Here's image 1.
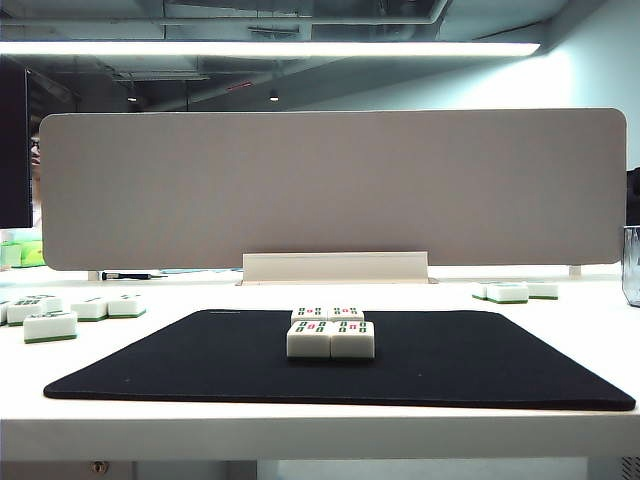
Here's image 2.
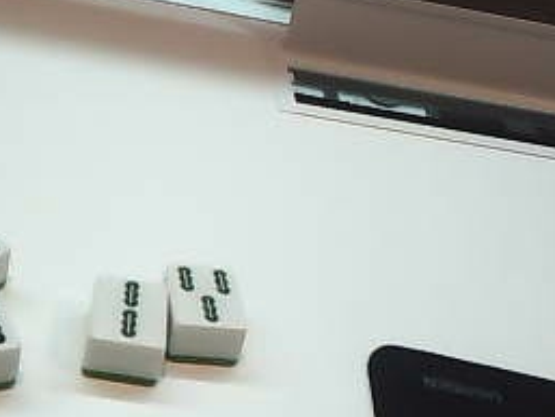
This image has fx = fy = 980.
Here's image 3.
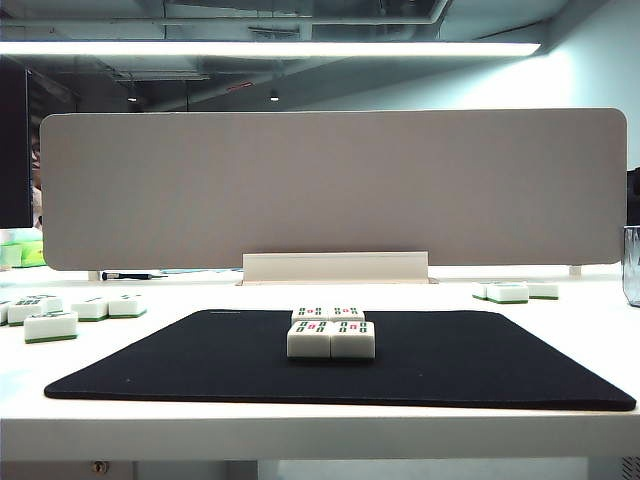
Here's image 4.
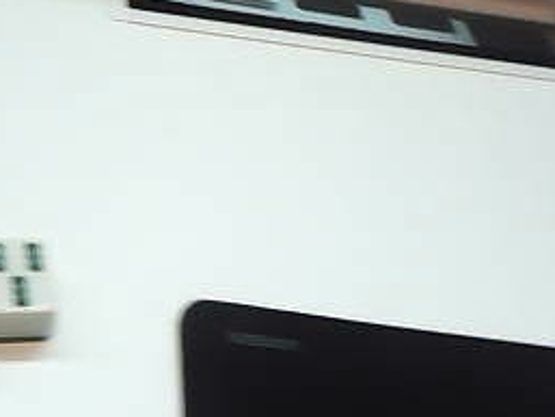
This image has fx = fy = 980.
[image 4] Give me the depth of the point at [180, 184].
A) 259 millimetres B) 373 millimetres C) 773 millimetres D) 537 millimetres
D
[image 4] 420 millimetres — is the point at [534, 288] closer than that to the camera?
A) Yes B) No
B
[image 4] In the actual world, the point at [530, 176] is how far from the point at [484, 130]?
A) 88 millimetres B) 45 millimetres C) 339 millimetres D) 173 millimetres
B
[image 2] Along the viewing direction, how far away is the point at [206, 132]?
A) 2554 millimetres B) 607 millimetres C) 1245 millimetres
B
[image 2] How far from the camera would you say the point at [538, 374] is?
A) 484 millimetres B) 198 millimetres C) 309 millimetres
A
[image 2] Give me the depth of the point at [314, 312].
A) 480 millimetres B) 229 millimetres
A
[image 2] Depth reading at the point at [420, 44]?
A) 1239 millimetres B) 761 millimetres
B
